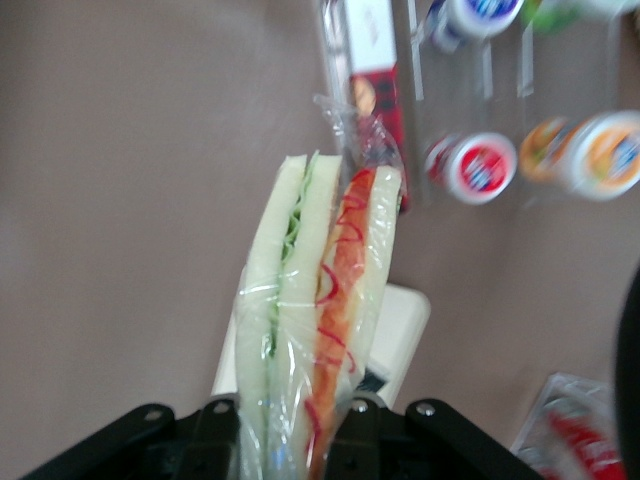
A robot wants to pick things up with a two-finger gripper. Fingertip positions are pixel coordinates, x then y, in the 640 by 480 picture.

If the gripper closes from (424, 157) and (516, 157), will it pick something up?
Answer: Yes

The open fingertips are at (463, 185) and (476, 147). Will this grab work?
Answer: No

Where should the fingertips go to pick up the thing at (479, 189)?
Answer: [[456, 206], [484, 124]]

